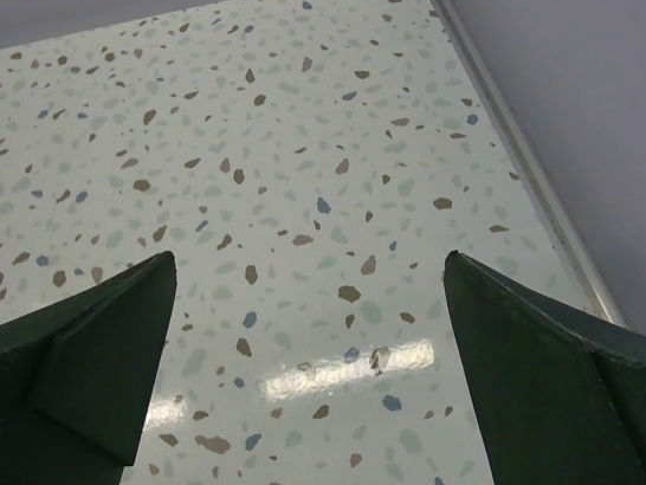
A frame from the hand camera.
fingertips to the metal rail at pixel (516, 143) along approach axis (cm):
30.1
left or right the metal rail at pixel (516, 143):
right
